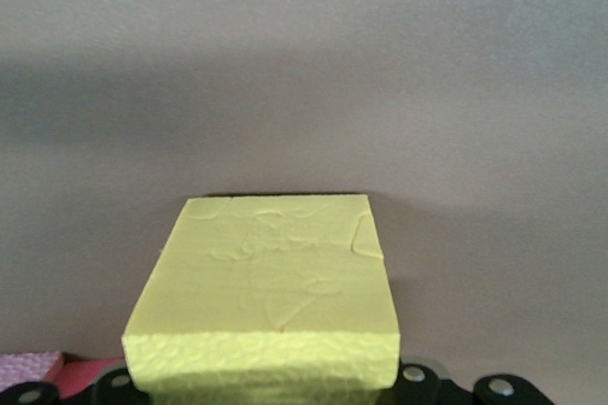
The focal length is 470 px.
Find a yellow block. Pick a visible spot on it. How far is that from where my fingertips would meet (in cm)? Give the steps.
Where the fingertips would meet: pixel (279, 327), depth: about 16.4 cm
Yellow block: pixel (266, 294), depth: about 10.6 cm
Forward = object depth - fingertip depth = 10.6 - 16.4 = -5.8 cm
Right of the fingertips: about 0.1 cm
Down from the fingertips: about -2.8 cm
Total distance = sqrt(forward^2 + right^2 + down^2) = sqrt((-5.8)^2 + 0.1^2 + (-2.8)^2) = 6.4 cm
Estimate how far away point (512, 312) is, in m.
0.17
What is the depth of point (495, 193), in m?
0.16
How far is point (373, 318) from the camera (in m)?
0.10
